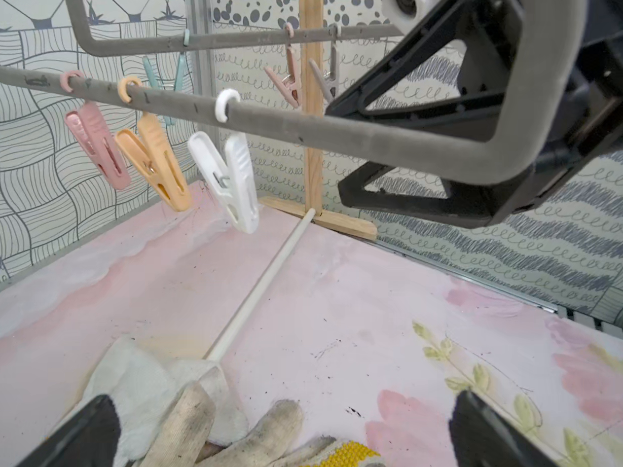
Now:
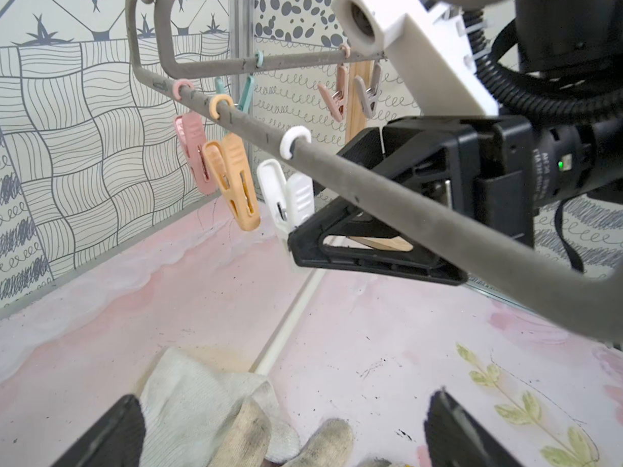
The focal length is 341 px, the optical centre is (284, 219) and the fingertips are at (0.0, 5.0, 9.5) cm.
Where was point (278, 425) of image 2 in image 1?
[225, 409]
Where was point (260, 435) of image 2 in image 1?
[202, 419]
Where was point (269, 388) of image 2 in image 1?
[219, 373]
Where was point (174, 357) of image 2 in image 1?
[122, 347]
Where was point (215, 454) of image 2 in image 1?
[155, 440]
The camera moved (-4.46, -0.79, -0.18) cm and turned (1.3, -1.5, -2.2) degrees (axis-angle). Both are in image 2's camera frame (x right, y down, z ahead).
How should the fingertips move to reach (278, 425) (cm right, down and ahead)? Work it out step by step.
Match in image 1: (225, 409)
Lens distortion: small
Corrected for the turn = (225, 409) rotated by (-1.3, 1.5, 2.2) degrees = (226, 416)
Shift in x = 226 - 278 = -52 px
Pixels from centre = 226 - 284 = -58 px
Depth = (focal length * move right - pixels from centre * move ahead) / shift = (341 * (-4.46) - (-58) * (-0.18)) / (-52) = (-1520.86 - 10.44) / (-52) = -1531.3 / (-52) = 29.4 cm
Right of the camera: about -0.5 cm
Down from the camera: about 16.6 cm
From the fingertips = (right, down, depth) - fingertips = (-0.5, 16.6, 29.4) - (0.0, 5.0, 9.5) = (-0.5, 11.6, 19.9) cm
Between the fingers? no
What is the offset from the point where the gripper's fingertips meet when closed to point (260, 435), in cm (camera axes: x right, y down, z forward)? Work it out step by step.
Match in image 1: (202, 419)
Lens distortion: small
Corrected for the turn = (202, 419) rotated by (-1.3, 1.5, 2.2) degrees = (203, 425)
Shift in x = 203 - 260 = -57 px
Pixels from centre = 203 - 284 = -81 px
Depth = (focal length * move right - pixels from centre * move ahead) / shift = (341 * (-4.46) - (-81) * (-0.18)) / (-57) = (-1520.86 - 14.58) / (-57) = -1535.44 / (-57) = 26.9 cm
Right of the camera: about -1.9 cm
Down from the camera: about 16.0 cm
From the fingertips = (right, down, depth) - fingertips = (-1.9, 16.0, 26.9) - (0.0, 5.0, 9.5) = (-1.9, 11.0, 17.4) cm
Between the fingers? no
